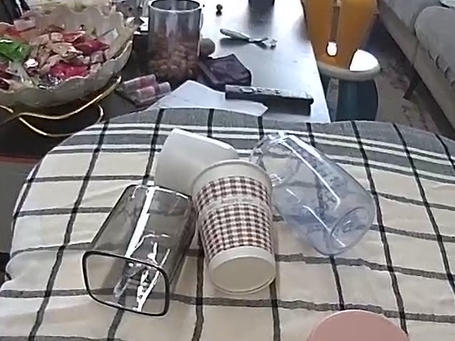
**Could you tell me whether the paper cup seen at 231,191 would fit into a gap 1.6 inches wide? Answer yes or no.**
No.

**the depth at the paper cup seen at 231,191? Answer in a sentence.**
It's roughly 15.5 inches from the lens.

**Let me know the length of the paper cup seen at 231,191. Answer in a sentence.**
I make the paper cup seen at 231,191 about 4.3 inches.

**Based on this photo, what's the distance between the white cup seen at 186,152 and the paper cup seen at 231,191? Tell me briefly.**
Around 2.5 inches.

